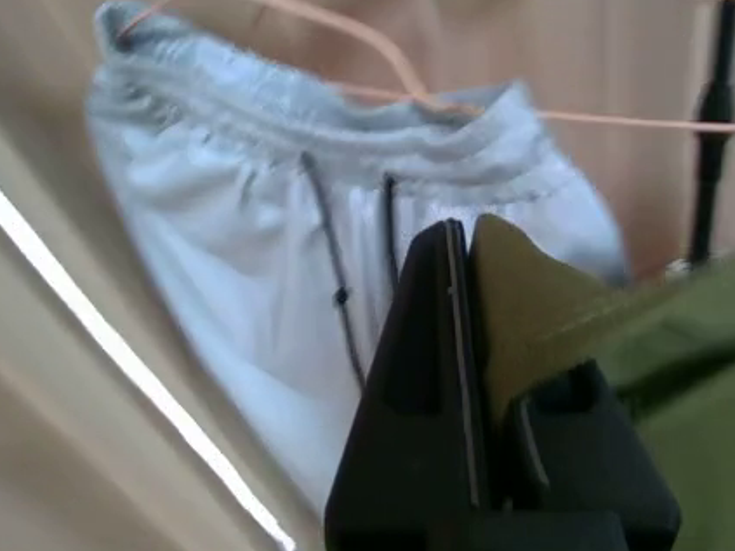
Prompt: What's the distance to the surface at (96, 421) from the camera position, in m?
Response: About 0.659 meters.

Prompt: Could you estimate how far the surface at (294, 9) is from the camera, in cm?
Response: About 51.5 centimeters.

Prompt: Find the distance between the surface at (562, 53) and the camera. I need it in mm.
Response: About 633 millimeters.

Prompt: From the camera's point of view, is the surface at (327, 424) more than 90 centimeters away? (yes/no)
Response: No.

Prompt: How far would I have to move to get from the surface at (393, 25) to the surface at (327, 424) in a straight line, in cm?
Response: About 38.6 centimeters.

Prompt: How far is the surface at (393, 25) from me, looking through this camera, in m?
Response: About 0.535 meters.

